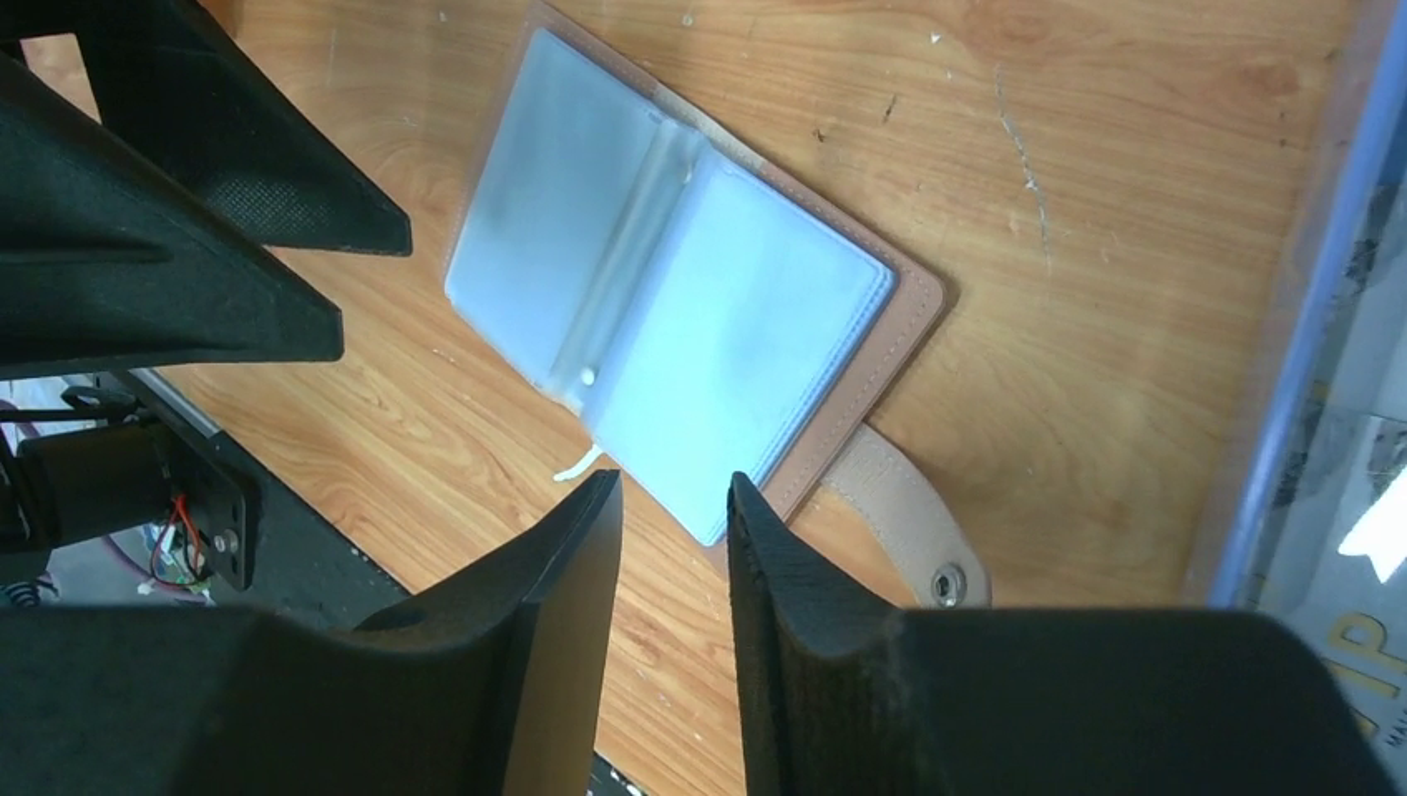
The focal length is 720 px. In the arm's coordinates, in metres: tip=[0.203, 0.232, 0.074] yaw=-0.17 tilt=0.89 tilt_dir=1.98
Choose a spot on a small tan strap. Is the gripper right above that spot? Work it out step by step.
Small tan strap: pixel (876, 480)
Spot straight below the gripper: (780, 442)
Offset right in the image: about 0.025 m
Offset up in the image: about -0.008 m
Image right, in the arm's axes = (cos(yaw), sin(yaw)) = (cos(-0.17), sin(-0.17)) = (0.986, -0.169)
Image up, in the arm's axes = (-sin(yaw), cos(yaw)) = (0.169, 0.986)
Move = offset right * image right + offset up * image up = 0.025 * (0.986, -0.169) + (-0.008) * (0.169, 0.986) = (0.023, -0.012) m
New position = tip + move = (0.203, 0.232) + (0.023, -0.012) = (0.226, 0.220) m
Length of the move = sqrt(0.023^2 + (-0.012)^2) = 0.026 m
Lined up (within 0.02 m)? 0.026 >= 0.02, so no
